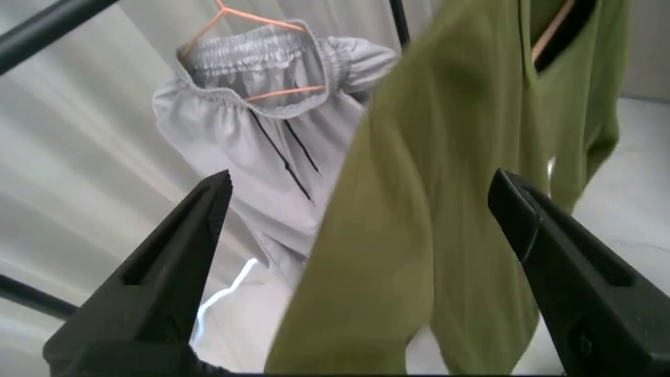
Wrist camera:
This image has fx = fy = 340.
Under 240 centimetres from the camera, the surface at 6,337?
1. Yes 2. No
1. Yes
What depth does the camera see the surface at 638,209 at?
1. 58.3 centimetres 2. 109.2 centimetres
2. 109.2 centimetres
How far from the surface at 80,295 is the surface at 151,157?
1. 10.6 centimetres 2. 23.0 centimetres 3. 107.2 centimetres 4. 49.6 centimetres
4. 49.6 centimetres
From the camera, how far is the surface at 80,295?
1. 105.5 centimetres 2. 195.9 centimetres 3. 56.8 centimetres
1. 105.5 centimetres
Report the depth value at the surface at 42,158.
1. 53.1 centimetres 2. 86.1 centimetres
2. 86.1 centimetres
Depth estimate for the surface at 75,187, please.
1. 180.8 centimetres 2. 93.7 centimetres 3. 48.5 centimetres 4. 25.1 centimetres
2. 93.7 centimetres
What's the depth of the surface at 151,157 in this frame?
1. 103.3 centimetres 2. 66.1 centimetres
1. 103.3 centimetres
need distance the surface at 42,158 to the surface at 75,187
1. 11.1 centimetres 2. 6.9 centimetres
1. 11.1 centimetres
